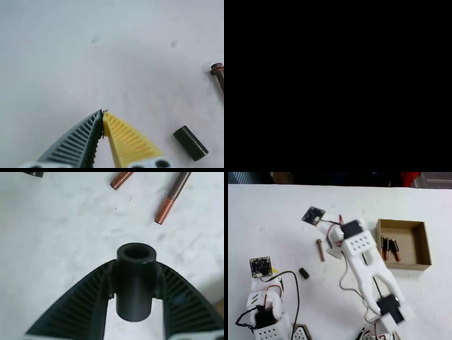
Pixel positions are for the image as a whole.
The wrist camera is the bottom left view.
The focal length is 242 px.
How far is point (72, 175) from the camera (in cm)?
21.8
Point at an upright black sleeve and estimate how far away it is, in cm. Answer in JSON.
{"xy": [136, 284], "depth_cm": 11.9}
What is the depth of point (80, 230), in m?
0.23
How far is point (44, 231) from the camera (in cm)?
22.6
